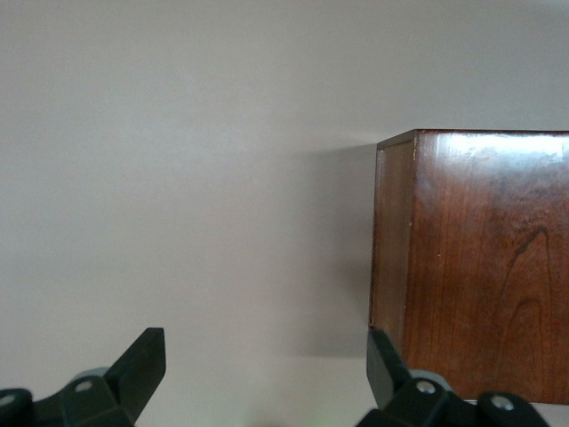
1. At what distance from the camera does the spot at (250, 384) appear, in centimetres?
68.2 cm
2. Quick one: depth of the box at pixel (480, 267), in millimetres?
421 mm
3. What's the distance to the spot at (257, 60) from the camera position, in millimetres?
605 mm
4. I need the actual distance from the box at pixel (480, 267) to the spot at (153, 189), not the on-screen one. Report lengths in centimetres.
54.7 cm
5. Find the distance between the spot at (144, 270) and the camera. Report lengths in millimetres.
662 mm
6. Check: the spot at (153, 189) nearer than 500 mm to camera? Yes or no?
no
